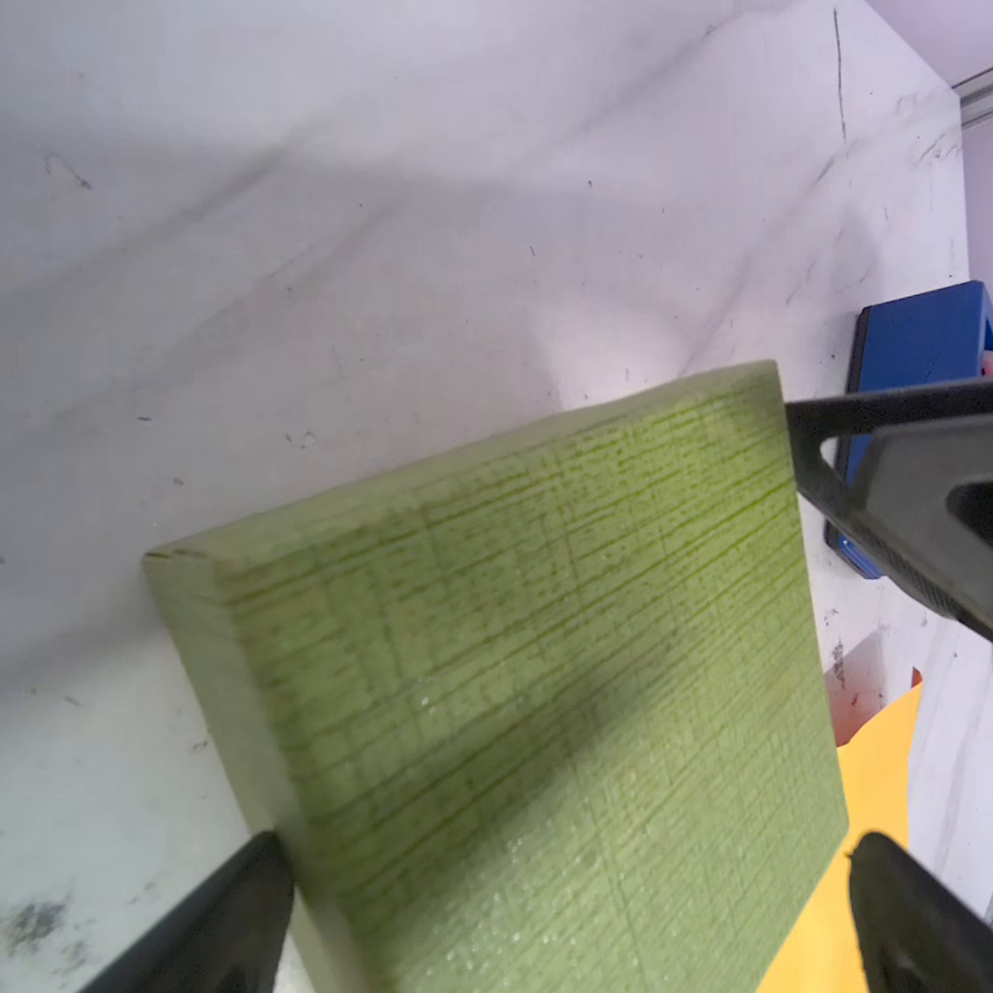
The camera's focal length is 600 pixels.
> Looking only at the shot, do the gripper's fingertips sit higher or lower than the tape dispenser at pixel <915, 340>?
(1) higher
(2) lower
(2) lower
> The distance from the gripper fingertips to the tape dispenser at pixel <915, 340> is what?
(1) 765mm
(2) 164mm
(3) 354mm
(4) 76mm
(3) 354mm
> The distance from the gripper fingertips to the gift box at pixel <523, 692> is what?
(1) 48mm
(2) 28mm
(2) 28mm
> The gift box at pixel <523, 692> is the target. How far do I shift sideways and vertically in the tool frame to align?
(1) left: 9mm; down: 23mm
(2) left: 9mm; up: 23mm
(2) left: 9mm; up: 23mm
